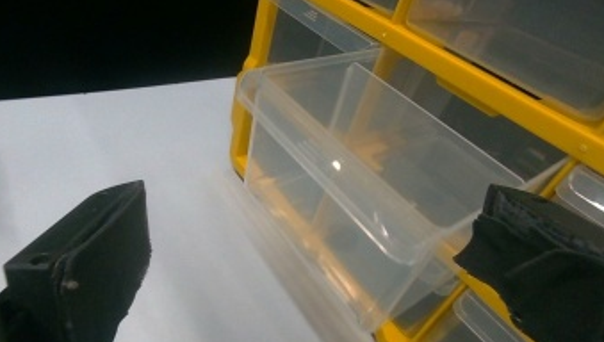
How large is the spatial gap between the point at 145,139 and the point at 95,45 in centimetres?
14.8

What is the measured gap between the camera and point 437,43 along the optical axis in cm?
22.9

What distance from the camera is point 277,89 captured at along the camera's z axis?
0.597 feet

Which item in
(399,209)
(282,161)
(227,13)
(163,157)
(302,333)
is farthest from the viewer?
(227,13)

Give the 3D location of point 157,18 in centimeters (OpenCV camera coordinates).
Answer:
(-19.1, -20.2, 50.3)

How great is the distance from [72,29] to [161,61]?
0.391 ft

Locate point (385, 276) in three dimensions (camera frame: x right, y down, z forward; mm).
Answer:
(37, 47, 173)

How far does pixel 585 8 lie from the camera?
176 millimetres

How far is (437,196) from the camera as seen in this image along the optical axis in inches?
9.64

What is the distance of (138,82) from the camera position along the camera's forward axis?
52.7 centimetres

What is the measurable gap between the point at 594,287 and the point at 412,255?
75 millimetres

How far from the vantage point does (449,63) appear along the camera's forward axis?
8.61 inches

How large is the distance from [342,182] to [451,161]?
0.344 feet

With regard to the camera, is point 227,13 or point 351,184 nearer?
point 351,184

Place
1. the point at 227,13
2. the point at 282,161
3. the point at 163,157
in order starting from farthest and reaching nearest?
the point at 227,13 > the point at 163,157 > the point at 282,161

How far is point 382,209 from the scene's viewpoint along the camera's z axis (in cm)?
14.4

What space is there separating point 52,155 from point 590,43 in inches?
16.89

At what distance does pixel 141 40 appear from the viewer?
0.502 metres

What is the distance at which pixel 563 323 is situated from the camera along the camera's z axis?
6.9 cm

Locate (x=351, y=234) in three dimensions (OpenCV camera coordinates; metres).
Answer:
(0.023, 0.030, 0.186)

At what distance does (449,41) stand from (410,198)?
0.098 meters

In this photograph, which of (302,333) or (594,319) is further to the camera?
(302,333)

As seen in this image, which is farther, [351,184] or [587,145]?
[587,145]
